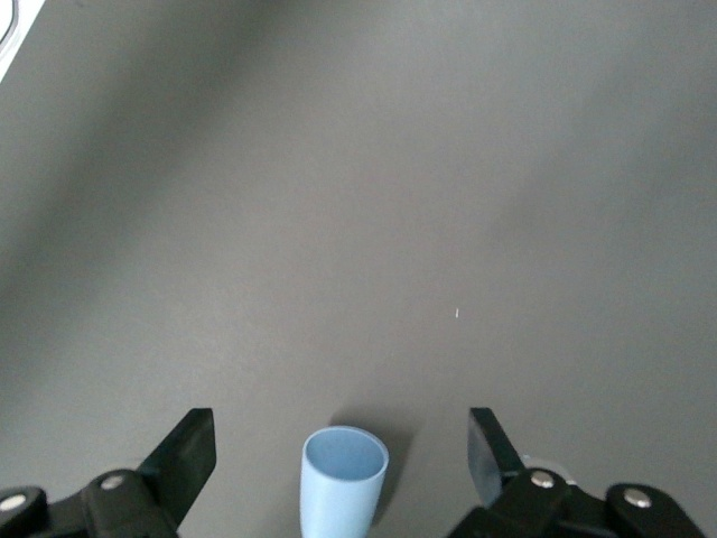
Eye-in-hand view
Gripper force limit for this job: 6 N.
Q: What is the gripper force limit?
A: The gripper force limit is 6 N.
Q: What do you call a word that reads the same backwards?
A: A palindrome
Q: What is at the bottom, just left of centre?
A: A light blue cup
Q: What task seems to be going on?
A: The gripper seems to be getting ready to pick up a light blue cup.
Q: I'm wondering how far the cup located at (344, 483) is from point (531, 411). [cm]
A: 19.2
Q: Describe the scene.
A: A light blue, open-topped cup stands on a plain grey surface between two black gripper fingers. Soft shadows fall across the surface, and a small bit of something white shows in the top left corner.
